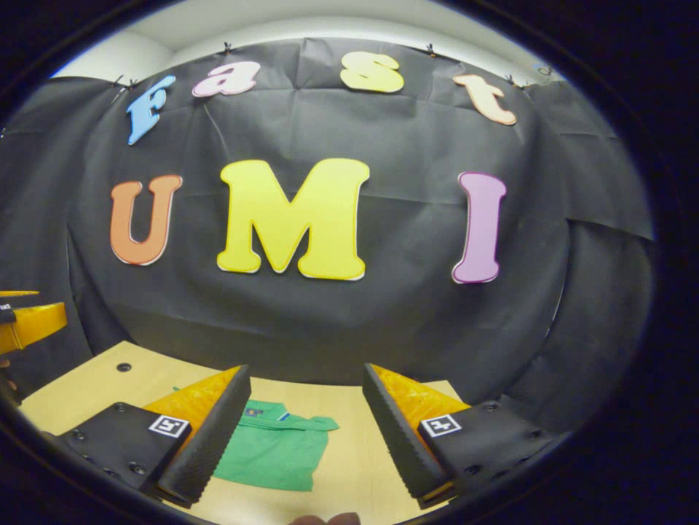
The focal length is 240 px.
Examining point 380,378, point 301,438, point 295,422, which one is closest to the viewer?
point 380,378

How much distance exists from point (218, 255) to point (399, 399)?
54.2 cm

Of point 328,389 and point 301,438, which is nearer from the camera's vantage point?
point 301,438

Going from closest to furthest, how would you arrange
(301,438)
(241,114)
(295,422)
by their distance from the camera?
1. (301,438)
2. (295,422)
3. (241,114)

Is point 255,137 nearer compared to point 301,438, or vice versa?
point 301,438

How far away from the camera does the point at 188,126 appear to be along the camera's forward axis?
1.478 ft

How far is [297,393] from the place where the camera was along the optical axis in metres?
0.514

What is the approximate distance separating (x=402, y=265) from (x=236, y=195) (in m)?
0.440

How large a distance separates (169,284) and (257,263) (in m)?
0.270

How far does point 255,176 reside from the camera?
1.667 ft

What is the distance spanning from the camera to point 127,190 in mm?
438

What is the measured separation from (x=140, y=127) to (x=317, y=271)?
33.27 inches

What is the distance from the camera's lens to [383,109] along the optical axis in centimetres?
53.3

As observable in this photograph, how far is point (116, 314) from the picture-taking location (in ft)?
1.534

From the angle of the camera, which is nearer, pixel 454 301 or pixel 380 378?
pixel 380 378

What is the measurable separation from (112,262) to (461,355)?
1.130 metres

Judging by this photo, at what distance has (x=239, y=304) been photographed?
51.0cm

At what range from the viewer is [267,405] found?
1.446 feet

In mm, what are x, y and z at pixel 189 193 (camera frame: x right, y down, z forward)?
(-404, -211, 477)

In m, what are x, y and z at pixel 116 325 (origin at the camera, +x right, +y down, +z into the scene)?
(-0.805, 0.255, 0.479)

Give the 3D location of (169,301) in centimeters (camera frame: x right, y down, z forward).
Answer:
(-48.0, 12.0, 48.4)

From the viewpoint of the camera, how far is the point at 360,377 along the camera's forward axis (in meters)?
0.577

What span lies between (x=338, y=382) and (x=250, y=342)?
10.94 inches
